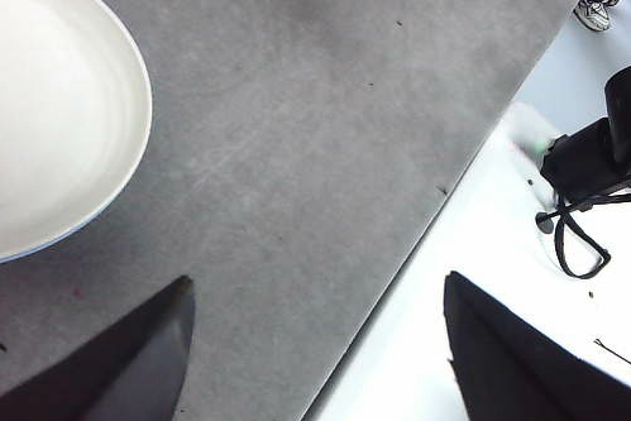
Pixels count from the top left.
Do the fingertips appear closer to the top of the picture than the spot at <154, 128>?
no

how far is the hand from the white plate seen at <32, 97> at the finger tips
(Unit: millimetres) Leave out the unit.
286

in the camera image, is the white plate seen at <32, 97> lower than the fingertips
no

